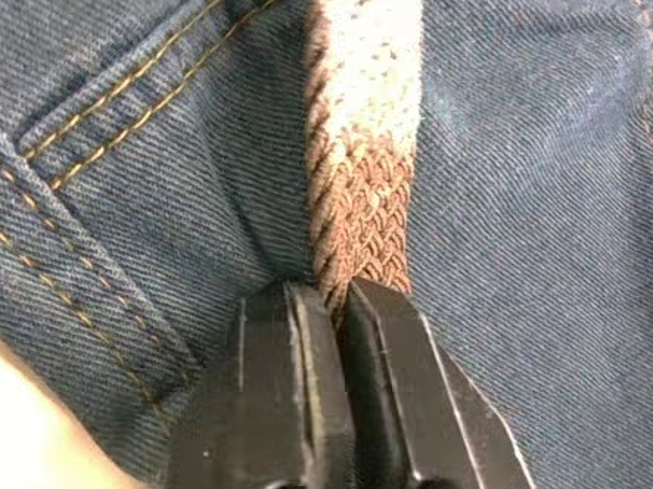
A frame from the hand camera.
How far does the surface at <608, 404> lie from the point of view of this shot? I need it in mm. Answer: The surface at <608, 404> sits about 125 millimetres away.
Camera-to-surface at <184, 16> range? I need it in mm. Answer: It's roughly 89 millimetres from the lens.
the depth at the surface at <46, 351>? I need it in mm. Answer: Maybe 80 millimetres.
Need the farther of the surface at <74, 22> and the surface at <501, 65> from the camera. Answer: The more distant is the surface at <501, 65>.
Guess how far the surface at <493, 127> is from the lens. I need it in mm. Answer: Close to 113 millimetres.
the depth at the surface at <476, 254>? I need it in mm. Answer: Approximately 114 millimetres.
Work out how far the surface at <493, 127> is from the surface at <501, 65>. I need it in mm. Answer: That's roughly 13 millimetres.
